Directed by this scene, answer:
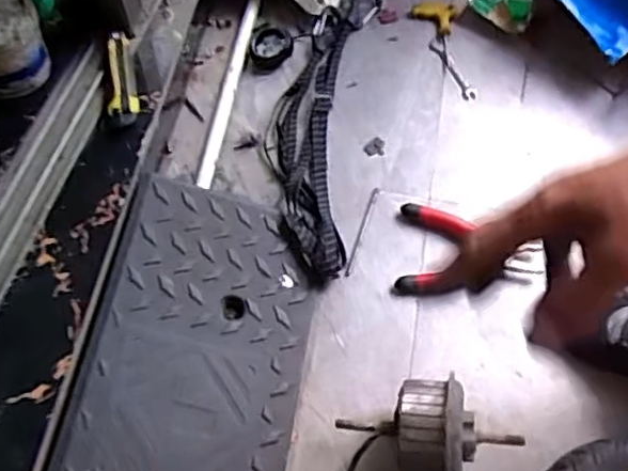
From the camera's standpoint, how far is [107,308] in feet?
2.720

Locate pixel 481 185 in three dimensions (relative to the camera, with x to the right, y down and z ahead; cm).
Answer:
(23.6, -7.1, 100.1)

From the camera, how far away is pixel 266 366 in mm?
868

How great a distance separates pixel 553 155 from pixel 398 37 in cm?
29.7

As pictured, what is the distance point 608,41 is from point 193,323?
2.375 ft

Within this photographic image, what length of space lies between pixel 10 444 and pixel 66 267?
0.684 ft

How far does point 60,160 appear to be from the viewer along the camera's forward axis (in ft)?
2.938

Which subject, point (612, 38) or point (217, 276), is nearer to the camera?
point (217, 276)

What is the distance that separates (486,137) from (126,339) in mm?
591

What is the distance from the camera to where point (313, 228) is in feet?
3.075

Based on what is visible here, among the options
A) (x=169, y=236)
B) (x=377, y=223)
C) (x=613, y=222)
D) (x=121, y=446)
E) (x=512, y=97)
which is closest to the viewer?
(x=613, y=222)

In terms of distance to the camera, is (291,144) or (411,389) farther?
(291,144)

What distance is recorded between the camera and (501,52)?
109.8 centimetres

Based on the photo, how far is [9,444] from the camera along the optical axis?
0.758 m

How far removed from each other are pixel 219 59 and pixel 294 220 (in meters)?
0.315

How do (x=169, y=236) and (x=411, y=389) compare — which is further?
(x=169, y=236)

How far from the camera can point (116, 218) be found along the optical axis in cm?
87.8

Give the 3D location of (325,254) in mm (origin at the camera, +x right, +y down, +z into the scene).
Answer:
(14, 25, 909)

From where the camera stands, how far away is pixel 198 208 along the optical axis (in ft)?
2.965

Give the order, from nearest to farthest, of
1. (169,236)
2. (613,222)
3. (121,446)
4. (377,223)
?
(613,222), (121,446), (169,236), (377,223)

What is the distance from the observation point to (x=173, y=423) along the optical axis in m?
0.804

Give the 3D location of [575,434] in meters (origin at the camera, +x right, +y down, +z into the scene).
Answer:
(0.307, 0.233, 0.848)

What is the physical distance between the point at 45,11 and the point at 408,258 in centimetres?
62.5
